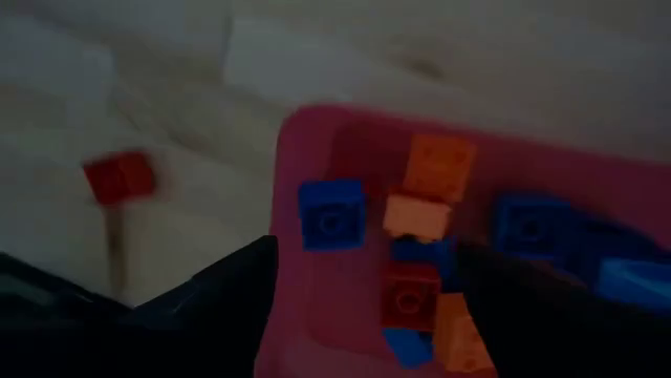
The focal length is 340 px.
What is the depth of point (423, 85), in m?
0.19
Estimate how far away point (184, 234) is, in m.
0.25
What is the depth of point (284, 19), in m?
0.20
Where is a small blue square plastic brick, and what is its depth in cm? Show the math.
Position in the image: (331, 205)
Edges: (330, 180), (334, 249)
Span in the image = √((334 - 330)² + (249 - 180)²) = 69 px
Actual span ≈ 3.6 cm
Distance = focal length · actual span / span in the image = 340 · 3.6 / 69 = 17.7 cm
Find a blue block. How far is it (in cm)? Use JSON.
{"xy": [409, 341], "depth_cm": 19.6}
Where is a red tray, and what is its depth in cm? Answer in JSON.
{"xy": [341, 142], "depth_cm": 20.8}
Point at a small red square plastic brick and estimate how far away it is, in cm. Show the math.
Position in the image: (120, 174)
Edges: (114, 155), (126, 199)
Span in the image = √((126 - 114)² + (199 - 155)²) = 46 px
Actual span ≈ 3.0 cm
Distance = focal length · actual span / span in the image = 340 · 3.0 / 46 = 22.2 cm
